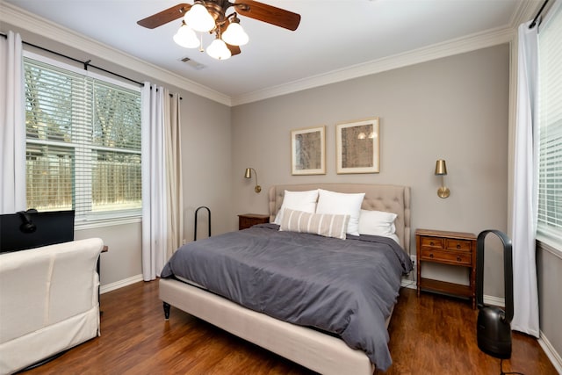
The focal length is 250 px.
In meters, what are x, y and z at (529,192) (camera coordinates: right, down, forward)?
(1.99, 0.04, 2.02)

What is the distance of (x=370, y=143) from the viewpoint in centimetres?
331

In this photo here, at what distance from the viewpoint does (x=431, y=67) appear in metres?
2.95

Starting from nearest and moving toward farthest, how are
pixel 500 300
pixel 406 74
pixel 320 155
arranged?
1. pixel 500 300
2. pixel 406 74
3. pixel 320 155

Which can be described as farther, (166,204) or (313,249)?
(166,204)

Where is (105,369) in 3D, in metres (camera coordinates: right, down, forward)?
(-1.20, 1.24, 1.72)

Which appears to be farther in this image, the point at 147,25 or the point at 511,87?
the point at 511,87

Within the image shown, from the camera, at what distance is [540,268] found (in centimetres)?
202

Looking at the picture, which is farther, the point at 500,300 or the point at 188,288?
the point at 500,300

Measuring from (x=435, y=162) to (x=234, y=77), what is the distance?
2937 millimetres

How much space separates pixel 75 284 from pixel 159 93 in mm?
2510

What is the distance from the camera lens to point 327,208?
9.93 ft

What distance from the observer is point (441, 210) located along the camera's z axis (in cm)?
290

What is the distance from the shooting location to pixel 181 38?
64.7 inches

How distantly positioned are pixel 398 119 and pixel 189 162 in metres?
3.04

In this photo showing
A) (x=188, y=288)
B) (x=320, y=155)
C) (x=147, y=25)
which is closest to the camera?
(x=147, y=25)

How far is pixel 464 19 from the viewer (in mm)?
2408

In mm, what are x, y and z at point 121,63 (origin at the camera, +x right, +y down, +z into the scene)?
(-1949, -1514, 3082)

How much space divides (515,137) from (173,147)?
3.83m

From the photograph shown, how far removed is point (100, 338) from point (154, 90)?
9.27 feet

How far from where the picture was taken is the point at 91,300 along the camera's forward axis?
201cm

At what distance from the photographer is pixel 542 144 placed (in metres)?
2.04

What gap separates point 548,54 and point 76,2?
12.8 ft
